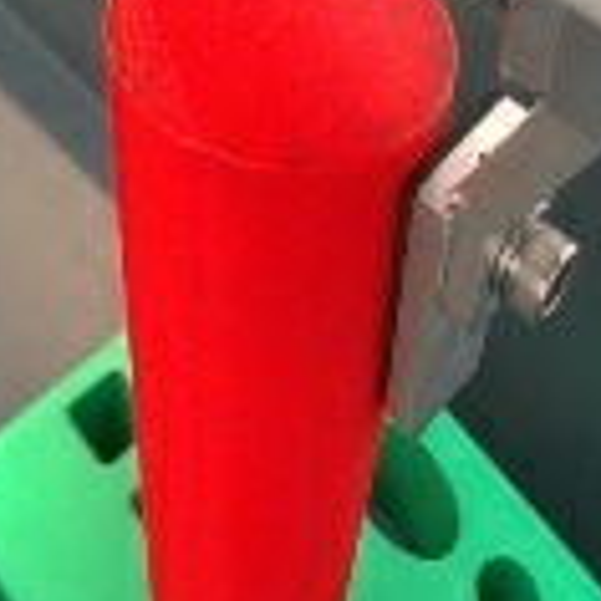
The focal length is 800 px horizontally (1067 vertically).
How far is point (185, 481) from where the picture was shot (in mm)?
152

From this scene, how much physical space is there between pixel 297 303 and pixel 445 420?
22.6cm

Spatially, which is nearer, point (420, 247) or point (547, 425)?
point (420, 247)

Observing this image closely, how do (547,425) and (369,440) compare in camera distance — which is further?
(547,425)

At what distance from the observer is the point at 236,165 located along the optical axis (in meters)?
0.111

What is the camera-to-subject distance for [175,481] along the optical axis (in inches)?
6.07

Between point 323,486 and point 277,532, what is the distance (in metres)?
0.012

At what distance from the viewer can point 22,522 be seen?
0.931ft

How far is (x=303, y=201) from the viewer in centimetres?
11.3

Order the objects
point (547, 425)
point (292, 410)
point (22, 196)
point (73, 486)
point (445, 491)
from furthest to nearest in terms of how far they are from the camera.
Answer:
point (22, 196), point (547, 425), point (445, 491), point (73, 486), point (292, 410)

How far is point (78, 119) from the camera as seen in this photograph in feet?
1.505

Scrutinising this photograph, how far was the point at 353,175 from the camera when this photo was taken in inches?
4.46

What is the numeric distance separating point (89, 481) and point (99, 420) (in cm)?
3.7

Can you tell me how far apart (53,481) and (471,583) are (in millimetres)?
163

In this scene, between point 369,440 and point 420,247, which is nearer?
point 420,247

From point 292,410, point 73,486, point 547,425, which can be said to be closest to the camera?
point 292,410

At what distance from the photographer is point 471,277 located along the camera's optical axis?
0.121 metres

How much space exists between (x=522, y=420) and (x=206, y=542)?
0.240 metres

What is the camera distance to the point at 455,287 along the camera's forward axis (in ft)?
0.404

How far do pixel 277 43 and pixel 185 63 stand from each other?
0.014 m

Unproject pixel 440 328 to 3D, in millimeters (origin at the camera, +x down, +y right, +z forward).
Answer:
(4, 23, 130)

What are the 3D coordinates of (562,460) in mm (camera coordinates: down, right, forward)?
(55, 118, 357)

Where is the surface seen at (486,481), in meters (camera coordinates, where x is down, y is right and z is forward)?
(0.056, 0.077, 0.327)
